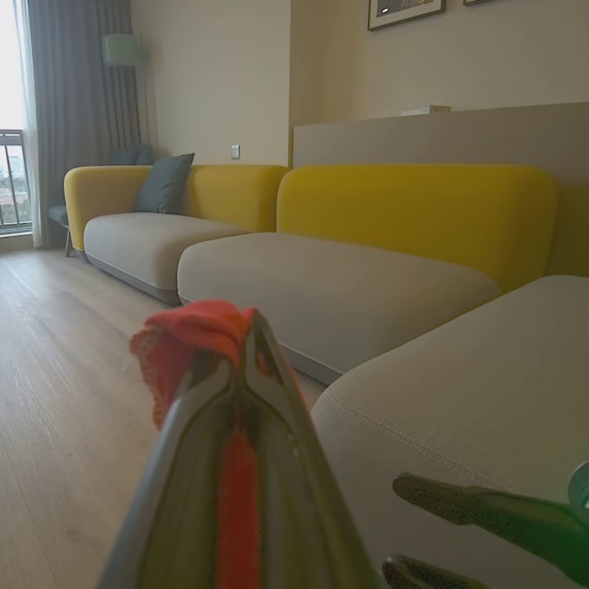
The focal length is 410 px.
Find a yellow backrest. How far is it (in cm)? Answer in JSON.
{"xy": [462, 214], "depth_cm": 137.7}
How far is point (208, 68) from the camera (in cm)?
290.6
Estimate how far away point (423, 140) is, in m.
1.758
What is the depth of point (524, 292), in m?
1.056
